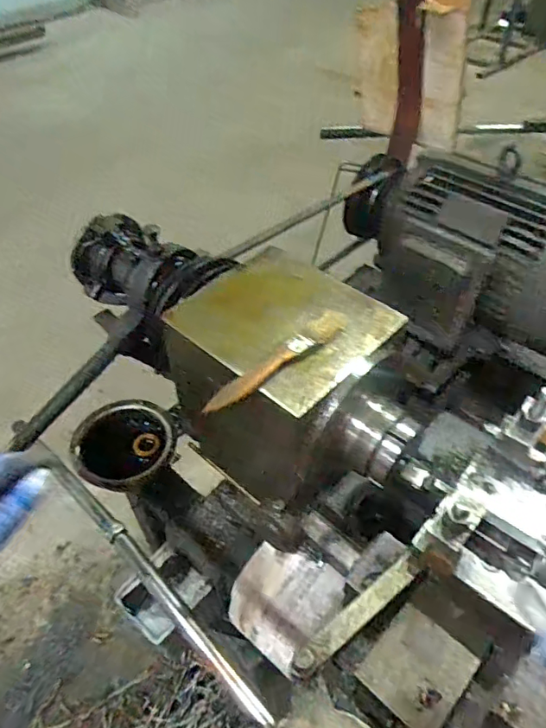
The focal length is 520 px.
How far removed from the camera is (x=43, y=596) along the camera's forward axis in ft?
4.307

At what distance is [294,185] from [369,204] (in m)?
0.309

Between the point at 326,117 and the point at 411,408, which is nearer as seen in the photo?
the point at 411,408

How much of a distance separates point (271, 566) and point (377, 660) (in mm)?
210

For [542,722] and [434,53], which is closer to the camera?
[542,722]

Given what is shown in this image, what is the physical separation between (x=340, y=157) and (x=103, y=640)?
124.8cm

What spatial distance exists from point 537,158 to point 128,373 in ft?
3.473

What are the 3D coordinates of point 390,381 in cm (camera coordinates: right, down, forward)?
(16.3, 2.5, 72.5)

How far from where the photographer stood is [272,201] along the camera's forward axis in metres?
1.052

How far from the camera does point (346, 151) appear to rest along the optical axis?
3.405 ft

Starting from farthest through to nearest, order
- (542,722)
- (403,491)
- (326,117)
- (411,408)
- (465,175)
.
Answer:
(326,117), (411,408), (465,175), (403,491), (542,722)

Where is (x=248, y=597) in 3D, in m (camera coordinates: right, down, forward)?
(-0.029, 0.274, 0.616)

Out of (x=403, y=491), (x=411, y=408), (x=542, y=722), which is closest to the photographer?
(x=542, y=722)

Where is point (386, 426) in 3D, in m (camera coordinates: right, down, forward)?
(0.099, 0.054, 0.455)

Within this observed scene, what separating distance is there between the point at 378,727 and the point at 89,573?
114.5cm

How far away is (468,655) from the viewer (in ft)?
1.366

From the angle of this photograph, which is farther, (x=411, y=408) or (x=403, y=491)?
(x=411, y=408)

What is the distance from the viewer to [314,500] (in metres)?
0.566

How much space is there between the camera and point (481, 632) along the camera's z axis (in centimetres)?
43.2

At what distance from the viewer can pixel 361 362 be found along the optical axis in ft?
1.471

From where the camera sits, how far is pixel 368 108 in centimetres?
97.5

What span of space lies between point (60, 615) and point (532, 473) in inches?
48.59

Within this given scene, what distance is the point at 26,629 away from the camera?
1.267 metres
